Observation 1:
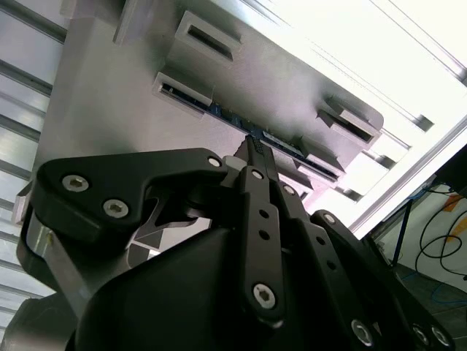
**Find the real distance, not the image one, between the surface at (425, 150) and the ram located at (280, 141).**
0.127 m

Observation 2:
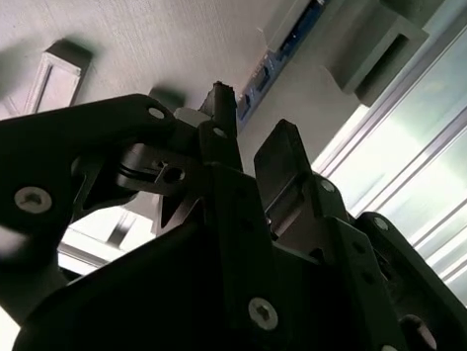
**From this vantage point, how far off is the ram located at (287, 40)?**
0.147 m

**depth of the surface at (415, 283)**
0.106 m

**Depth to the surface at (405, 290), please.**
0.107 m

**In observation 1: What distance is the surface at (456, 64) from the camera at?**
0.198 m

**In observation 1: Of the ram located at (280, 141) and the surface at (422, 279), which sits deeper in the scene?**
the surface at (422, 279)

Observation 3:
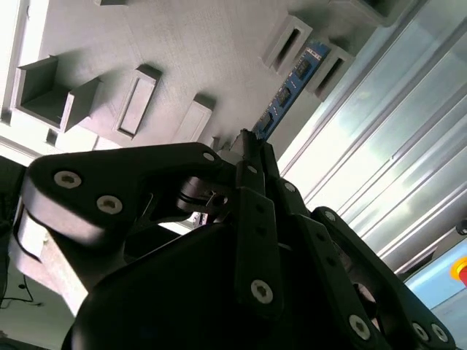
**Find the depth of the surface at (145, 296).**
0.061 m

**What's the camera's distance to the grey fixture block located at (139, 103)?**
0.223 m

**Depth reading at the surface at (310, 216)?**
0.123 m

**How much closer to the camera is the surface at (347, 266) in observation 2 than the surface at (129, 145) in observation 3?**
0.166 m

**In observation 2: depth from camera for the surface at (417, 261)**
0.115 m

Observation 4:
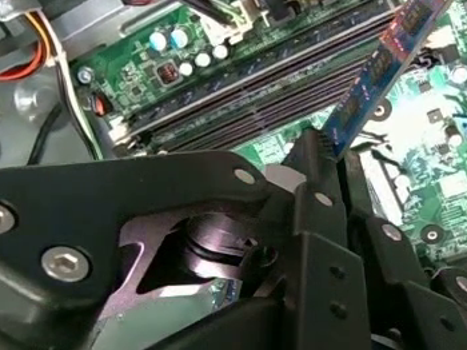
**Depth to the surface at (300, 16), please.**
0.231 m

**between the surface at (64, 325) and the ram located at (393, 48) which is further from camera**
the ram located at (393, 48)

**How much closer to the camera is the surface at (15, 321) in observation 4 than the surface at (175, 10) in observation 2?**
0.088 m

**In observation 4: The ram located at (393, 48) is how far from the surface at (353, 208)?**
0.054 m

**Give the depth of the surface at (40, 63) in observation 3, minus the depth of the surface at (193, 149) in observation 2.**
0.089 m

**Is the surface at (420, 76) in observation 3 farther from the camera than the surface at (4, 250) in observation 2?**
yes

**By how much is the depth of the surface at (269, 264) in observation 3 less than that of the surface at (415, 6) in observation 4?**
0.073 m

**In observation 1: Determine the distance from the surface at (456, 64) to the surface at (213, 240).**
0.218 m

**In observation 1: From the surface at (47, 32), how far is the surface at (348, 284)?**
0.216 m

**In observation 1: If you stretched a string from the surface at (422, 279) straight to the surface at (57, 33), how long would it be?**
1.897 m

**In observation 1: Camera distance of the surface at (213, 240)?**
0.086 m

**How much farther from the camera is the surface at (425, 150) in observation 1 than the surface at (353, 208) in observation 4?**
0.100 m

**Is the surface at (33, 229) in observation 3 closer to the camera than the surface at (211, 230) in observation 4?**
yes

